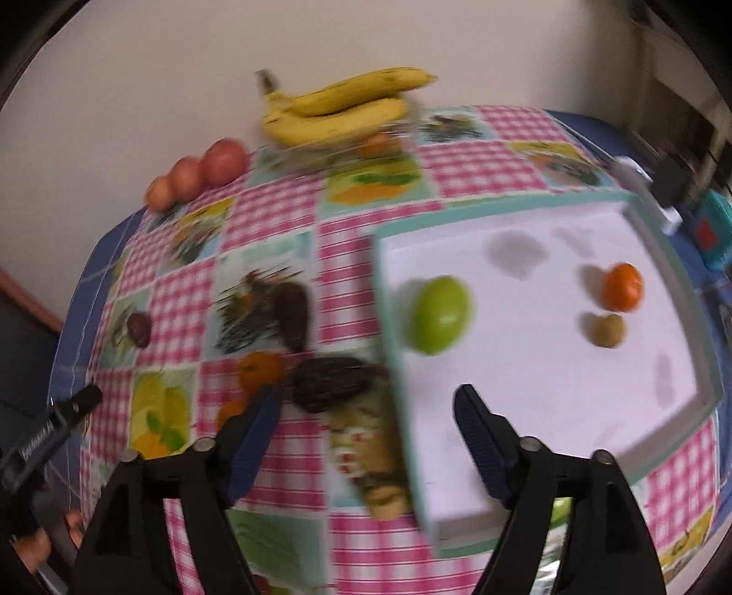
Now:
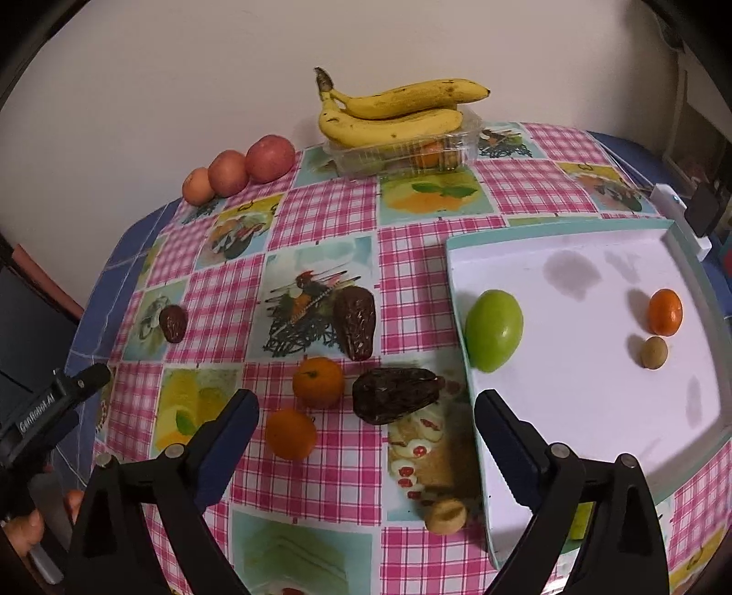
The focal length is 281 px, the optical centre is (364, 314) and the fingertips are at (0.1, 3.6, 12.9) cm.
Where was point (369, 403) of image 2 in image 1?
[301, 392]
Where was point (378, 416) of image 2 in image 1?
[313, 404]
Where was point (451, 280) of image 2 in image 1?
[385, 269]
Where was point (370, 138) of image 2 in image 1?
[310, 135]
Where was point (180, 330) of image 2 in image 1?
[145, 335]
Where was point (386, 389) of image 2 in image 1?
[315, 378]
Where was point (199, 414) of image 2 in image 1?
[166, 413]
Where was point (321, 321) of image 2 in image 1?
[266, 317]
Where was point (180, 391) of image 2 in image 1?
[148, 392]
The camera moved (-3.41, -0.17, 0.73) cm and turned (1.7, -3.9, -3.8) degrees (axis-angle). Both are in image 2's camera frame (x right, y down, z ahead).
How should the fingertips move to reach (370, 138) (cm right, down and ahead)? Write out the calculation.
Same point in image 1: (310, 135)
Lens distortion: too large to triangulate
Depth by eye ≈ 25.7 cm
Right of the camera ≈ 0.6 cm
Down from the camera ≈ -18.8 cm
From the fingertips = (right, down, depth) - fingertips = (0.6, -18.8, 25.7) - (0.1, 3.6, 12.9) = (0.5, -22.4, 12.8) cm
Between the fingers? no
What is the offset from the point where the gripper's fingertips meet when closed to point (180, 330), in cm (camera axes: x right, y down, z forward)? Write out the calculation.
Same point in image 1: (145, 335)
Lens distortion: too large to triangulate
Depth by eye ≈ 25.8 cm
Right of the camera ≈ -20.1 cm
Down from the camera ≈ 1.7 cm
From the fingertips = (right, down, depth) - fingertips = (-20.1, 1.7, 25.8) - (0.1, 3.6, 12.9) = (-20.2, -1.9, 12.9) cm
Between the fingers? no
